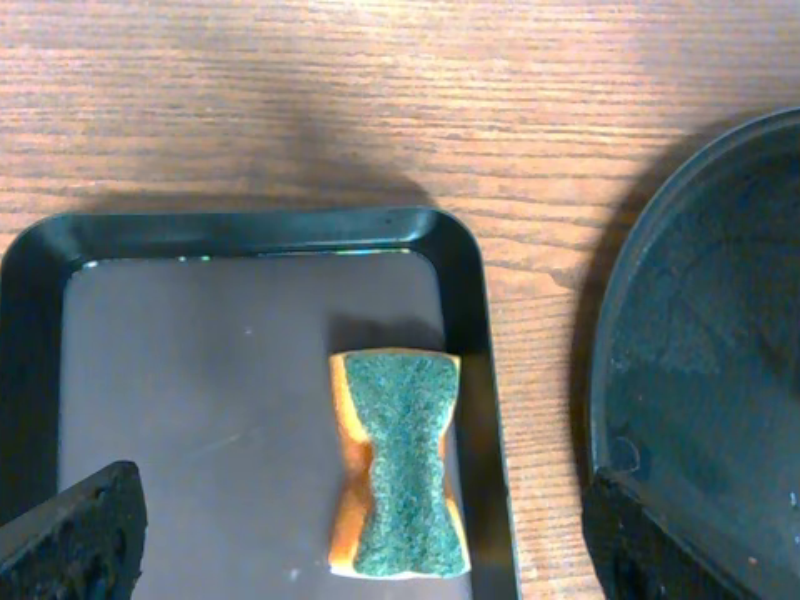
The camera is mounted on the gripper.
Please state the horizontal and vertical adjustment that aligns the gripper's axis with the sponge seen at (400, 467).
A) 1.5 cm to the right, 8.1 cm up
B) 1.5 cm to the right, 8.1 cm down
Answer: B) 1.5 cm to the right, 8.1 cm down
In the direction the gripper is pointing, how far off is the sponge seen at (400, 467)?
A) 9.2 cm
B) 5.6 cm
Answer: A) 9.2 cm
